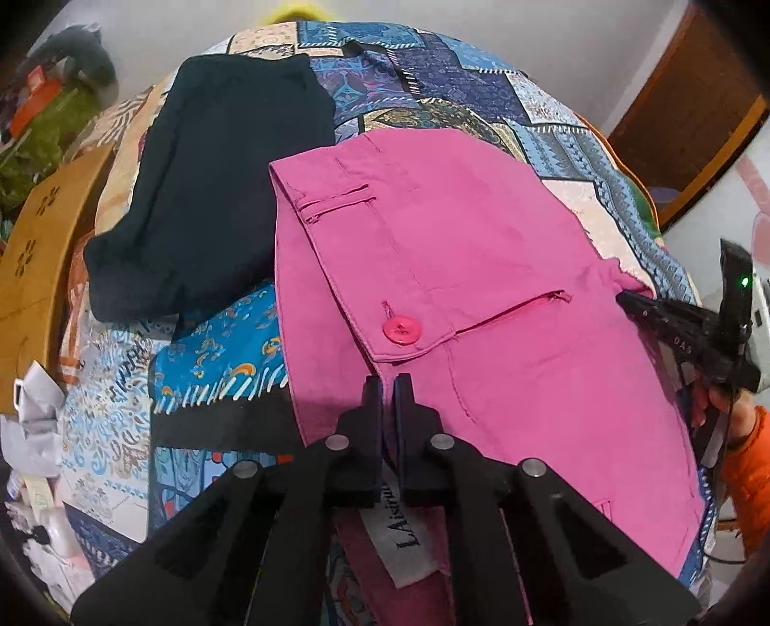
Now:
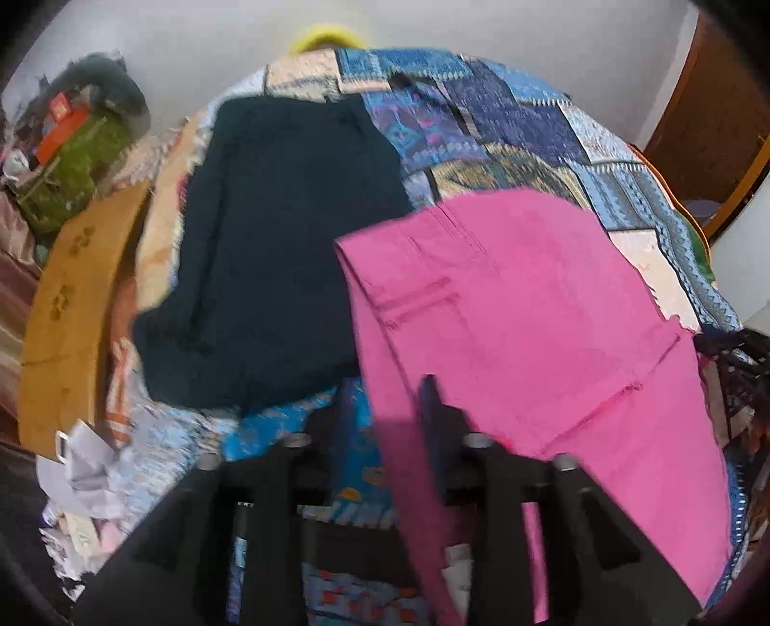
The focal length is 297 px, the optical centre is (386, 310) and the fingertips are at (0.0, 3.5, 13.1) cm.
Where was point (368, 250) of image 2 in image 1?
[296, 167]
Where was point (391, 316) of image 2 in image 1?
[311, 214]
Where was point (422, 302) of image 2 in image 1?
[341, 203]
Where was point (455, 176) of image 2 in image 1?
[382, 117]
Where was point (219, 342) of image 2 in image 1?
[159, 258]
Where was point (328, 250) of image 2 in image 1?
[263, 177]
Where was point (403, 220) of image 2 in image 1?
[329, 147]
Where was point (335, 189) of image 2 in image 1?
[273, 129]
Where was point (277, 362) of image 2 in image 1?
[206, 267]
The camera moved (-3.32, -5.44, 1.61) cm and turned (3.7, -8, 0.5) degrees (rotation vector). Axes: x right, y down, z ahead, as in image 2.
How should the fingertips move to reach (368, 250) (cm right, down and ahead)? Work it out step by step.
In image 1: (296, 167)
Lens distortion: too large to triangulate
Depth by eye: about 18.3 cm
Right of the camera = (x - centre x) * depth / focal length = (368 - 386) * 18.3 / 297 = -1.1 cm
Down from the camera = (y - centre y) * depth / focal length = (250 - 310) * 18.3 / 297 = -3.7 cm
From the fingertips = (right, down, depth) - fingertips = (-1.1, -3.7, 18.3) - (0.0, 3.5, 13.1) = (-1.1, -7.2, 5.2) cm
Between the fingers? no
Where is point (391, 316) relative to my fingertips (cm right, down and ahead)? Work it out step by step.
In image 1: (311, 214)
Lens distortion: too large to triangulate
Depth by eye: about 15.9 cm
Right of the camera = (x - centre x) * depth / focal length = (391 - 386) * 15.9 / 297 = 0.3 cm
Down from the camera = (y - centre y) * depth / focal length = (316 - 310) * 15.9 / 297 = 0.3 cm
From the fingertips = (right, down, depth) - fingertips = (0.3, 0.3, 15.9) - (0.0, 3.5, 13.1) = (0.3, -3.2, 2.8) cm
Between the fingers? no
